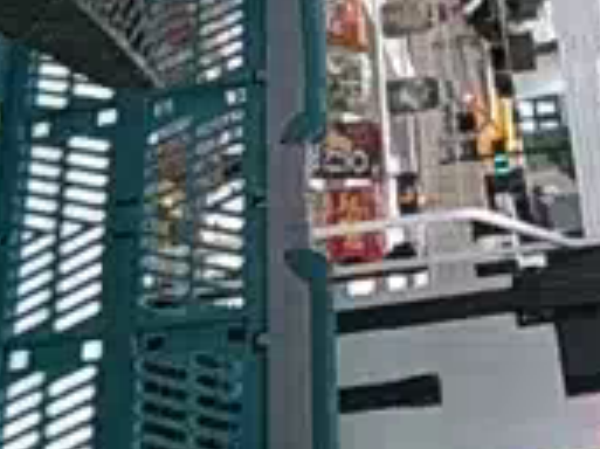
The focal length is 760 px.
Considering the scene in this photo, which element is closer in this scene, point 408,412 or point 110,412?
point 110,412

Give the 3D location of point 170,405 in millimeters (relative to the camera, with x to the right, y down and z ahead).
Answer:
(-79, 114, 498)

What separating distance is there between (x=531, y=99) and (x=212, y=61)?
887.9 cm

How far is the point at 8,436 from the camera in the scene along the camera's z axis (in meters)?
0.531

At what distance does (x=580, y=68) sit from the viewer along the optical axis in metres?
1.581

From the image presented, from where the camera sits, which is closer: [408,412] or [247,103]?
[247,103]

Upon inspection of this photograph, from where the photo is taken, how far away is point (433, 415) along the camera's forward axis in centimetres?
216.1

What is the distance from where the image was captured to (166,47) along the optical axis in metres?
0.599

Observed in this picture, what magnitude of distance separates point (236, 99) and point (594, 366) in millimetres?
1091

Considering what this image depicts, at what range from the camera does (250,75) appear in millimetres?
562

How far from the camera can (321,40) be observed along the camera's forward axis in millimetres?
559

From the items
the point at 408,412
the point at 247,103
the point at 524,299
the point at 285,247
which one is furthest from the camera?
the point at 408,412

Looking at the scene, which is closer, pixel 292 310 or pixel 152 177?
pixel 292 310

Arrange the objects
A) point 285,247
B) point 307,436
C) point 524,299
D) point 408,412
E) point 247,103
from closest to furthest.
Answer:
1. point 307,436
2. point 285,247
3. point 247,103
4. point 524,299
5. point 408,412

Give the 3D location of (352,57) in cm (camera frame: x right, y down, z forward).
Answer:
(12.6, -37.7, 177.3)

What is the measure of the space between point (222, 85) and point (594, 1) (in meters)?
1.315

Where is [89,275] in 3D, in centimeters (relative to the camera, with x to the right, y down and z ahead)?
(-13.7, 3.5, 55.2)

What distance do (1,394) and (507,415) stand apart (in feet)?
5.817

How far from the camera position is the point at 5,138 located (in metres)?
0.618

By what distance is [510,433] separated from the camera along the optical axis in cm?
205.6

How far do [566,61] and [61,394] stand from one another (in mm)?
1378

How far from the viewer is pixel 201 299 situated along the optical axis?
0.517 metres

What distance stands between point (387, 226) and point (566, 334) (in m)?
0.413
